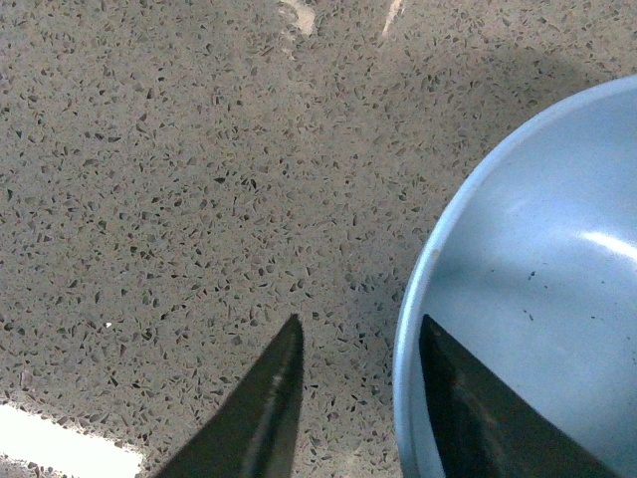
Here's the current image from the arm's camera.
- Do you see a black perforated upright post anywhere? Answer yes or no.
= no
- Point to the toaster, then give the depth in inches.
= toaster not visible
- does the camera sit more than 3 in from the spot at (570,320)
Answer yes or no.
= yes
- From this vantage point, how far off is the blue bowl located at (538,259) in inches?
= 5.2
